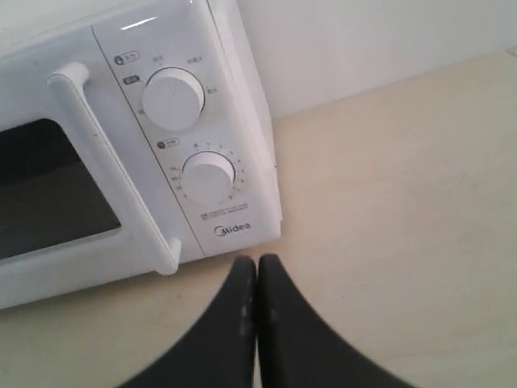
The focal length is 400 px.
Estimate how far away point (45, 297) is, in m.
0.407
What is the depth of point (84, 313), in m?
0.421
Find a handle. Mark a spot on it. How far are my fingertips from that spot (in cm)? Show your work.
Where the fingertips would meet: pixel (255, 282), depth ≈ 12.0 cm
Handle: pixel (85, 132), depth ≈ 29.3 cm
Ahead = object depth − fingertip depth = 29.3 − 12.0 = 17.3 cm
Right of the fingertips ≈ -12.5 cm
Down from the fingertips ≈ -6.4 cm
Distance = √(ahead² + right² + down²) = √(17.3² + (-12.5)² + (-6.4)²) = 22.3 cm
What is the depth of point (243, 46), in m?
0.456
